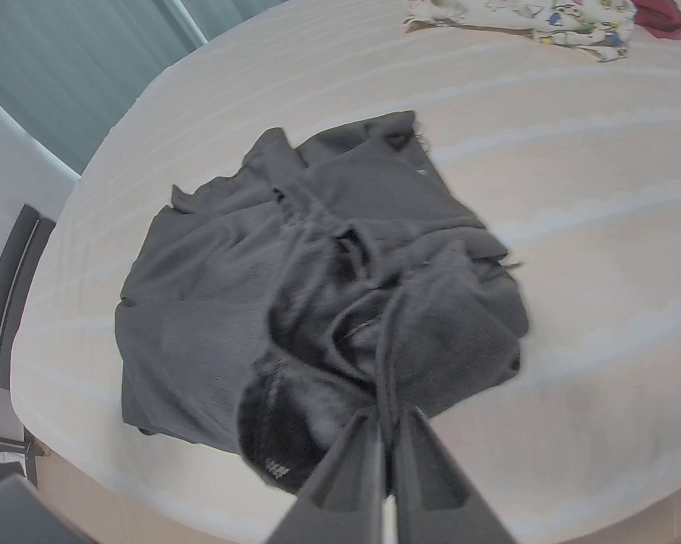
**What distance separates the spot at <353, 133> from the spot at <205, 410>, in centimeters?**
19.6 centimeters

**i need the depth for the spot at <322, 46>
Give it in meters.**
0.348 meters

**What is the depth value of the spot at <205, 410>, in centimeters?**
13.1 centimeters

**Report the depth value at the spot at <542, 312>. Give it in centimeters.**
11.0 centimeters

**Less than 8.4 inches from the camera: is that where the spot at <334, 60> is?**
No

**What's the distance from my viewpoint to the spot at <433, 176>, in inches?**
6.6 inches

